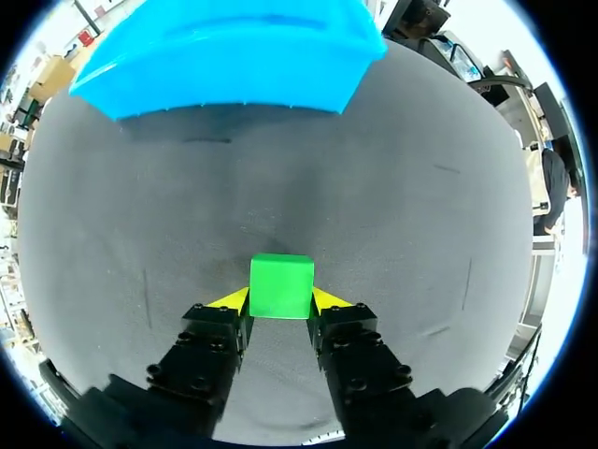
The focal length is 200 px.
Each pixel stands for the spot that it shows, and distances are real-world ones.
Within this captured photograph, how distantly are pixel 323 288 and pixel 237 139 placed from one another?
113mm

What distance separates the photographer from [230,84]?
103 millimetres

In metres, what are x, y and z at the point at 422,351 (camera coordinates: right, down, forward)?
(0.124, 0.122, 0.118)

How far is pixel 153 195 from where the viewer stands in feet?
0.39

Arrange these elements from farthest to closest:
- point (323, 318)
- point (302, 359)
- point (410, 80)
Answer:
1. point (410, 80)
2. point (302, 359)
3. point (323, 318)

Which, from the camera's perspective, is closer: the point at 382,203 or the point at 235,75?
the point at 235,75

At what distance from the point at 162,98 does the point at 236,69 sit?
68 mm

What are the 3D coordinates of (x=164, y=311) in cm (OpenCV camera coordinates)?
(-9.0, 6.8, 11.2)

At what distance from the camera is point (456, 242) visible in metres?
0.13

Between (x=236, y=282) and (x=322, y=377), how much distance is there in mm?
101

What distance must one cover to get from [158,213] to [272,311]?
0.10 m

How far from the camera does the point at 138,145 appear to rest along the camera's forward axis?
0.391 feet

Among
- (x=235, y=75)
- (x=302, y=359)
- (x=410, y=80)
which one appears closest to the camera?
(x=235, y=75)

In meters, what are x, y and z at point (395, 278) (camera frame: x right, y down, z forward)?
(0.077, 0.043, 0.122)

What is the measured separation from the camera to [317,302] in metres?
0.09

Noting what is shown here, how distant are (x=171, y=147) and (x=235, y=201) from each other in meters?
0.07

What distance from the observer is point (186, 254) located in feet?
0.38

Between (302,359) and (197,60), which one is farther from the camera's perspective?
(302,359)

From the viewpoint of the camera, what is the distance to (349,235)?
122 millimetres

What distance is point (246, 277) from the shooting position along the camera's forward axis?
0.386 ft

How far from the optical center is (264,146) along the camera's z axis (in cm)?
12.4

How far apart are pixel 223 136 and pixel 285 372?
0.577 feet
